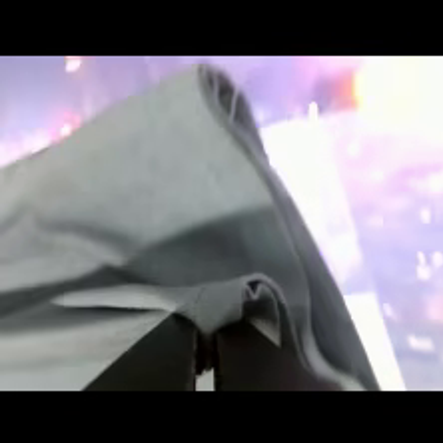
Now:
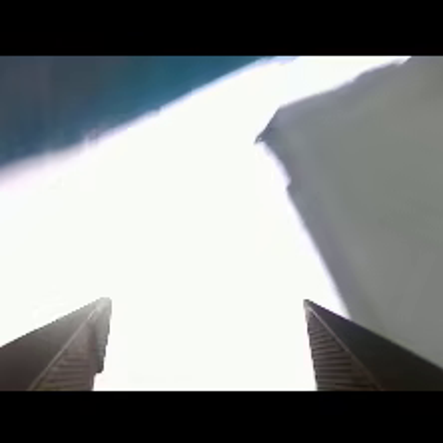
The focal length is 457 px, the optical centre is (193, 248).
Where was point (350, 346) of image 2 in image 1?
on the gripper
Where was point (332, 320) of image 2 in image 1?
on the gripper
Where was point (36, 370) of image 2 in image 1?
on the gripper
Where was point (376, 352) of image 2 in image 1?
on the gripper
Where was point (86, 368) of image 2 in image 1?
on the gripper
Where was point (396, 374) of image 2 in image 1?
on the gripper
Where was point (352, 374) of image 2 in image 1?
on the gripper
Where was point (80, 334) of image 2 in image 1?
on the gripper
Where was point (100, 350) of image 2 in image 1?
on the gripper
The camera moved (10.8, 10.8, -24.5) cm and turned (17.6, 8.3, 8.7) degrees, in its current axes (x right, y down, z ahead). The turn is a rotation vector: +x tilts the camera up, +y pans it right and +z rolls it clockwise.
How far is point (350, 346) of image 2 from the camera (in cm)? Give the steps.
Same point in image 1: it moves with the camera, so can't triangulate
Depth ≈ 12.5 cm
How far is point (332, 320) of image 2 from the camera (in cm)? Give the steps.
Same point in image 1: it moves with the camera, so can't triangulate
Depth ≈ 14.3 cm
